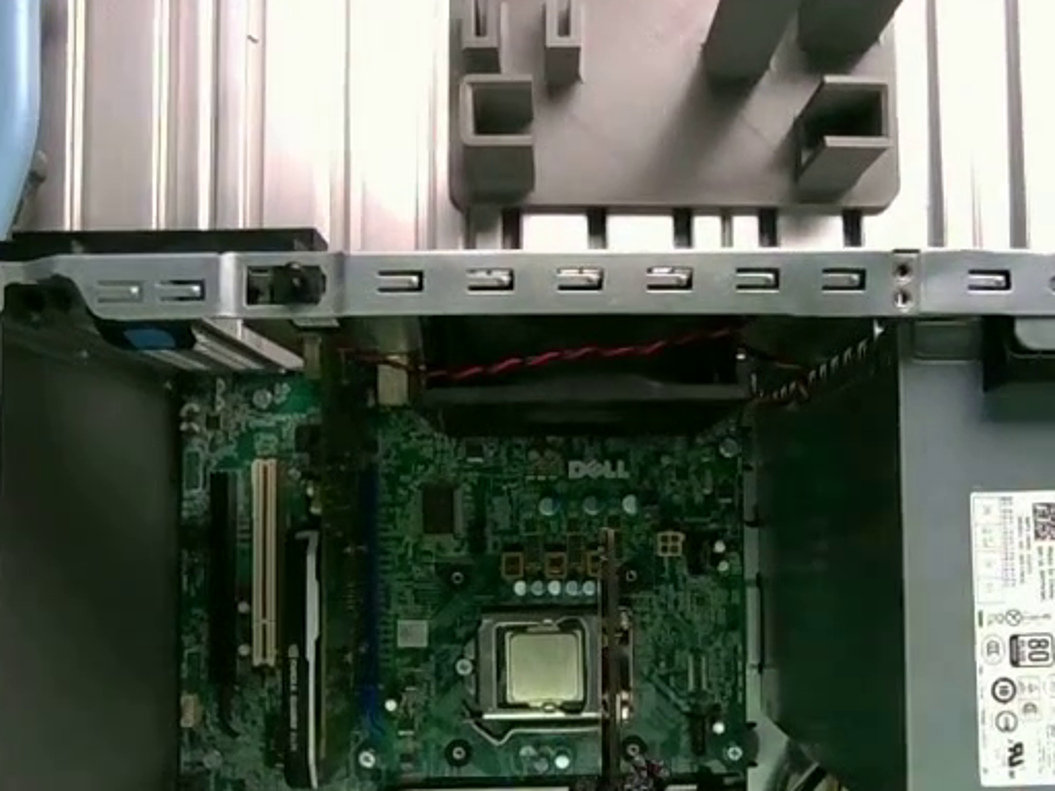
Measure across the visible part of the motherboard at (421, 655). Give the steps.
Real span ≈ 24.3 cm
Edges: (182, 661), (744, 648)
Apparent span = √((744 - 182)² + (661 - 648)²) = 562 px
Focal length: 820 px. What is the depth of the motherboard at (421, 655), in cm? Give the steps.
Distance = focal length · real span / apparent span = 820 · 24.3 / 562 = 35.5 cm
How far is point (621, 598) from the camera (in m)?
0.356
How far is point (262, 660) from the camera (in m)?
0.339
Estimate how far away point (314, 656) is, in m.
0.282
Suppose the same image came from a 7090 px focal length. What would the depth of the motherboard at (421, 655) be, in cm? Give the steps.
Distance = focal length · real span / apparent span = 7090 · 24.3 / 562 = 306.6 cm
